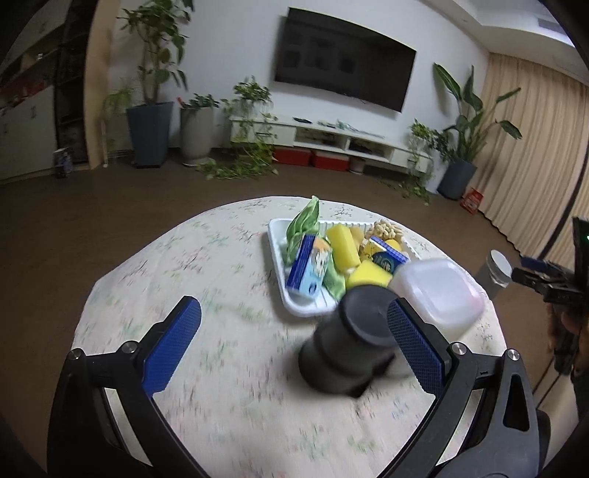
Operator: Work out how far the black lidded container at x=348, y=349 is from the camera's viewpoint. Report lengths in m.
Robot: Roughly 0.160 meters
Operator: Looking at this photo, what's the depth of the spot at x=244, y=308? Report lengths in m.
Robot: Roughly 0.275 meters
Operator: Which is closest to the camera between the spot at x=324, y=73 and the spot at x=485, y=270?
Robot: The spot at x=485, y=270
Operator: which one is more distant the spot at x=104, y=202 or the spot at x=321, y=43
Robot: The spot at x=321, y=43
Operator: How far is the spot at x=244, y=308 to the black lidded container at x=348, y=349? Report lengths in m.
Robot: Roughly 0.156 meters
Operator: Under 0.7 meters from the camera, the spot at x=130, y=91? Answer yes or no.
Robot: No
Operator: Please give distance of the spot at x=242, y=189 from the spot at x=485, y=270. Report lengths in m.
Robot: Roughly 1.585 meters
